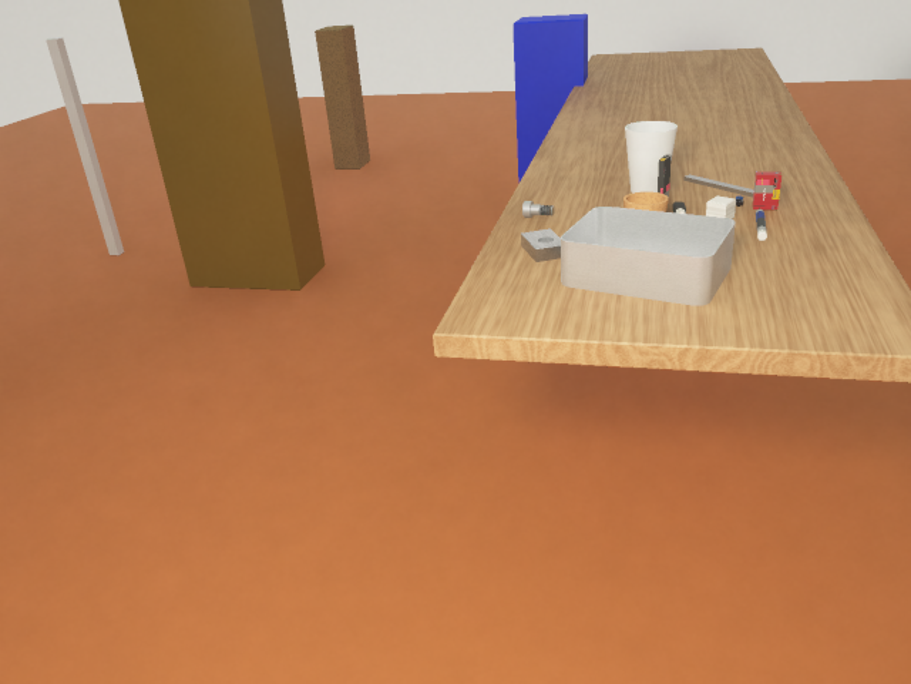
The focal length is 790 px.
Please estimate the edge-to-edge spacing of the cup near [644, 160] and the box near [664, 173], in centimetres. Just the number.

1.3

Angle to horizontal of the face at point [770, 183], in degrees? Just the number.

89

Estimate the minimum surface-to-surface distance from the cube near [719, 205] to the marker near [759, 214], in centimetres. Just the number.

2.7

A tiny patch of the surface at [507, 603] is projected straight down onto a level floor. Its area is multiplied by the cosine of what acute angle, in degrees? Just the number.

0

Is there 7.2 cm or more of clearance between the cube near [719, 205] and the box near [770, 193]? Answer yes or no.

No

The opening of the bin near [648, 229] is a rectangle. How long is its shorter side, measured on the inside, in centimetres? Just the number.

12.9

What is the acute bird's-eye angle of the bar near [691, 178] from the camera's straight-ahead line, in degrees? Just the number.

33

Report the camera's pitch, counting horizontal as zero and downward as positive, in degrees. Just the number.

28

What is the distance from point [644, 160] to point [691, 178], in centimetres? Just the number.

11.8

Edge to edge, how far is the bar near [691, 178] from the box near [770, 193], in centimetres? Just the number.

3.5

